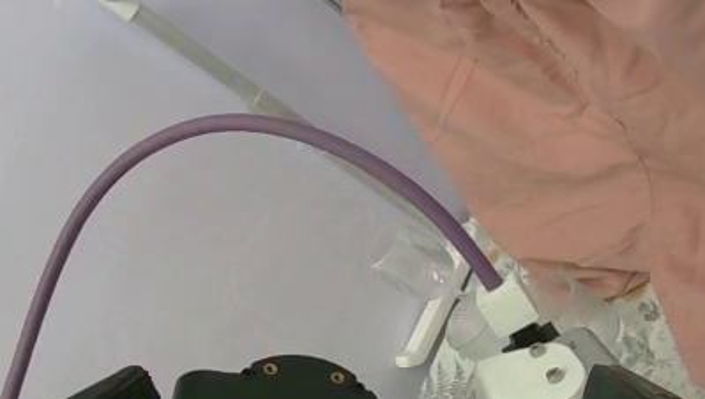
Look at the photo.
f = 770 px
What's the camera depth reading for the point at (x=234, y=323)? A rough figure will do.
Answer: 0.89 metres
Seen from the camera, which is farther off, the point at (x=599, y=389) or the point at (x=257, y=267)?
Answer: The point at (x=257, y=267)
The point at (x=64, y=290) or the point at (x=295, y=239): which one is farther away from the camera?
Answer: The point at (x=295, y=239)
